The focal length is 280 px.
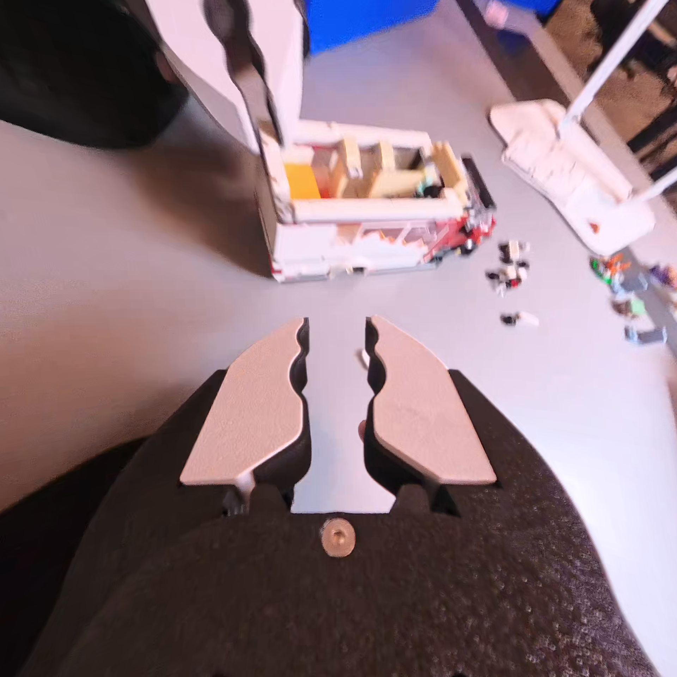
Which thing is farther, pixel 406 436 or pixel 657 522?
pixel 657 522

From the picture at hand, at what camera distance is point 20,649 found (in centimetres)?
10.0

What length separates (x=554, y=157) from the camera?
0.343 meters

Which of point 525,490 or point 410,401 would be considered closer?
point 525,490

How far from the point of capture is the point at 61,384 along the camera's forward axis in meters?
0.146

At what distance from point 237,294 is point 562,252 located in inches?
13.05

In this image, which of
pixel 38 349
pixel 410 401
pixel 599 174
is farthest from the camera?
pixel 599 174

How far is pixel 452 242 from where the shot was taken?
0.724 feet

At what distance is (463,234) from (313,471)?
0.195 metres

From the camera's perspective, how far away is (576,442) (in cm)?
22.3

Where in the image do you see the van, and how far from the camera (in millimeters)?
[366, 205], 152 millimeters

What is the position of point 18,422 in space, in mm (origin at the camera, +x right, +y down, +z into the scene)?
(-153, 40, 136)

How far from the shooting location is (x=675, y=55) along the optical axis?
155.3 cm

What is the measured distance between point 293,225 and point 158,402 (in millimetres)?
120

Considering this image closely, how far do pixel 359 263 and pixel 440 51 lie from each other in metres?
0.393

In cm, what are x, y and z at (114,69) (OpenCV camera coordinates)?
(-15.7, -18.8, 19.9)

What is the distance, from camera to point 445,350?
21.9 centimetres

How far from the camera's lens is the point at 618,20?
5.141 feet
